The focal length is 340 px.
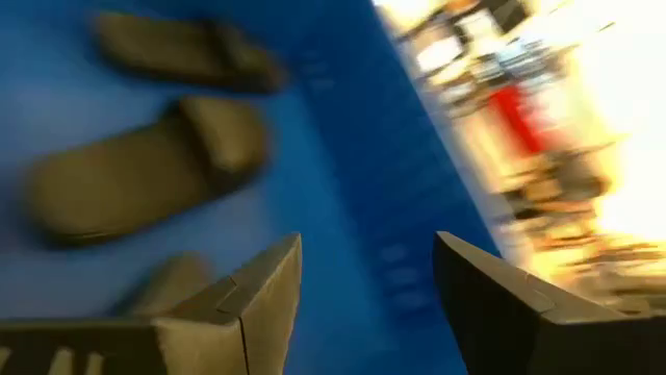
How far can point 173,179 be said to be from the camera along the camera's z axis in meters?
0.361

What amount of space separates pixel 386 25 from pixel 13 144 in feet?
1.519

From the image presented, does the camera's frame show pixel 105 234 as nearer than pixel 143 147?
Yes

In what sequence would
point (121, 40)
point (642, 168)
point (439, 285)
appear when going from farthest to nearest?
point (642, 168)
point (121, 40)
point (439, 285)

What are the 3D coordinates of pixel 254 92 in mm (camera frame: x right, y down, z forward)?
(-128, -147, 514)

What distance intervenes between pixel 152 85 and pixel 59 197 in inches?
7.54

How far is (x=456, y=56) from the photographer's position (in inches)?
123.59

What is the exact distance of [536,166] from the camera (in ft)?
9.612

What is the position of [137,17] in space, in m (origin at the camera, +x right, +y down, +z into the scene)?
(-0.255, -0.218, 0.426)

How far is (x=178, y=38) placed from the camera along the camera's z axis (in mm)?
448

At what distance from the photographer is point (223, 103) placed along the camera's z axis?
0.428 meters

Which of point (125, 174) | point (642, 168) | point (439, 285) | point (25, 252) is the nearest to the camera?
point (439, 285)

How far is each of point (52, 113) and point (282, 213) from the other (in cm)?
26.5

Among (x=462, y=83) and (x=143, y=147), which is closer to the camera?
(x=143, y=147)

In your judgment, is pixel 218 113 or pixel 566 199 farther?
pixel 566 199

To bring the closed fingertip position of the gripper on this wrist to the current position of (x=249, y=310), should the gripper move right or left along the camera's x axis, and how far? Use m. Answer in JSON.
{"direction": "left", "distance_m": 0.026}

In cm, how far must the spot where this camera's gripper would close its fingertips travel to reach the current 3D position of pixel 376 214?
42.6

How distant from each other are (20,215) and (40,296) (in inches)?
2.70

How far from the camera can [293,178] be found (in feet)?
1.684

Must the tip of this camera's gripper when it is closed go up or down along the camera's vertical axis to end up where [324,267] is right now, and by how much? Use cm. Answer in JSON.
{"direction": "down", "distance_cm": 8.9}

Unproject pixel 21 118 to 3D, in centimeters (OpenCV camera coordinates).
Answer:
(-28.6, -6.3, 30.1)

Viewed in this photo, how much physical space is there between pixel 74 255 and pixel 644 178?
3.737 m

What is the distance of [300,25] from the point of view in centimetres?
56.6

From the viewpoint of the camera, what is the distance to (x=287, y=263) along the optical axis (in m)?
0.084

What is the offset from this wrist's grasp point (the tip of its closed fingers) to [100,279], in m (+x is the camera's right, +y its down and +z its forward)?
(-0.211, 0.058, 0.172)

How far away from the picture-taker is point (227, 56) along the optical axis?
1.502ft

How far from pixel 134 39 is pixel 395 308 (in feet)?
1.634
